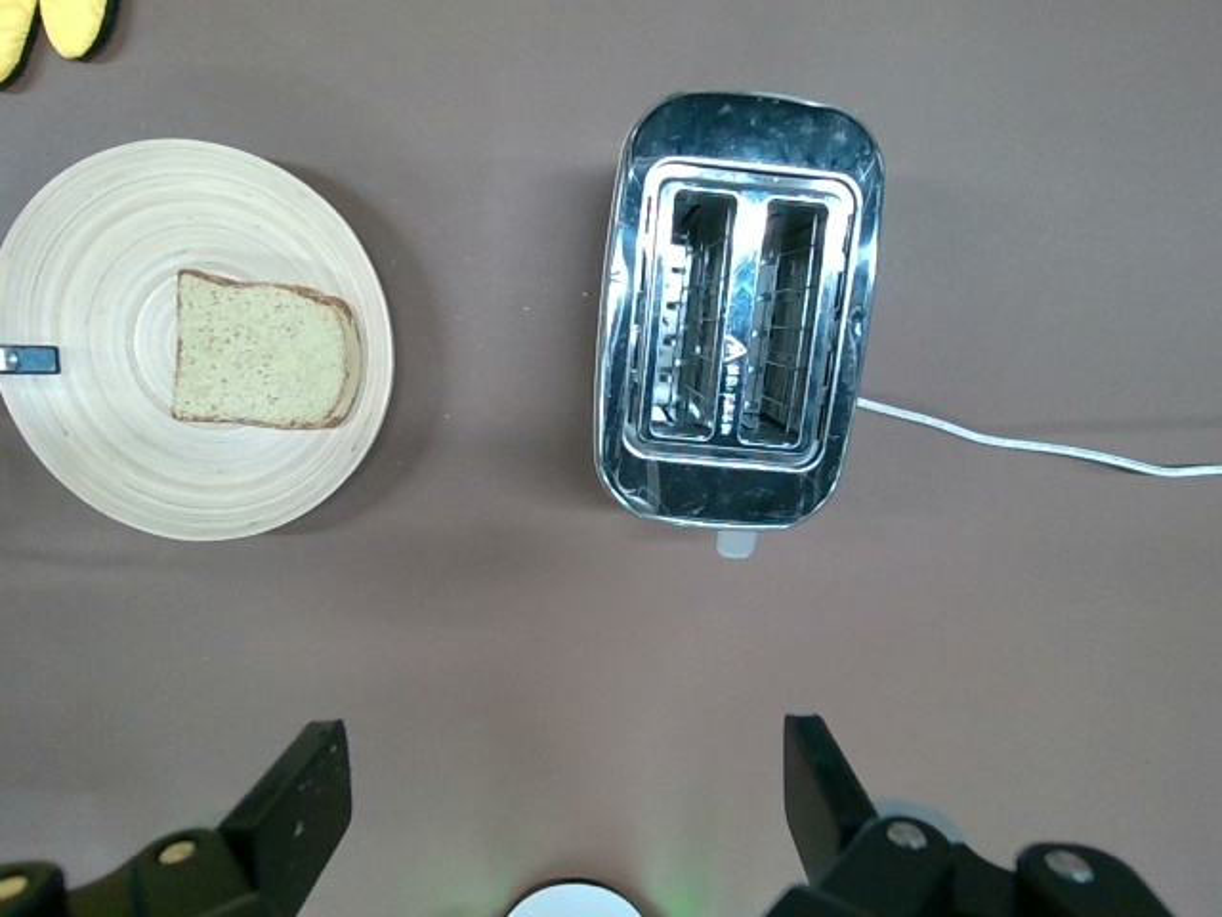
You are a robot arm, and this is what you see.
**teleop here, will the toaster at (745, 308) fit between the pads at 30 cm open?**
yes

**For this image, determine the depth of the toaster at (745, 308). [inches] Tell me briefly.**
From the viewpoint of this photo, the toaster at (745, 308) is 16.7 in away.

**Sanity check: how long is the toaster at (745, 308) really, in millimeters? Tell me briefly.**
From one end to the other, the toaster at (745, 308) is roughly 244 mm.

